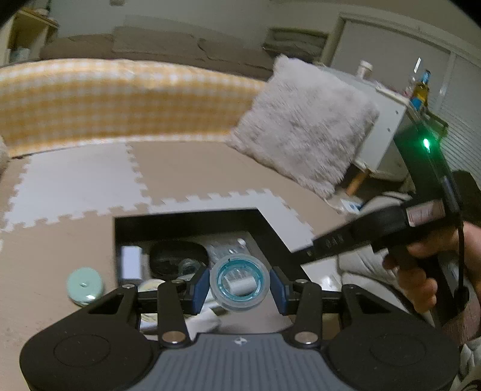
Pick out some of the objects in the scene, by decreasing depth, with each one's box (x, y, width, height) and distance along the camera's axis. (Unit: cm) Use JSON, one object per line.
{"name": "brown sofa", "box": [40, 26, 233, 54], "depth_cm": 103.6}
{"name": "white cabinet", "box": [323, 67, 96, 114], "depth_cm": 56.6}
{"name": "white plastic cup", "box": [356, 60, 17, 19], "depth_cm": 55.7}
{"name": "fluffy white pillow", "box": [226, 56, 152, 141], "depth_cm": 54.7}
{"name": "yellow checkered cushion", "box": [0, 59, 265, 97], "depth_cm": 49.0}
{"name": "black open box", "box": [114, 208, 195, 78], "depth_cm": 25.5}
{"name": "white rectangular box", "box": [121, 246, 21, 39], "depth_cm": 23.3}

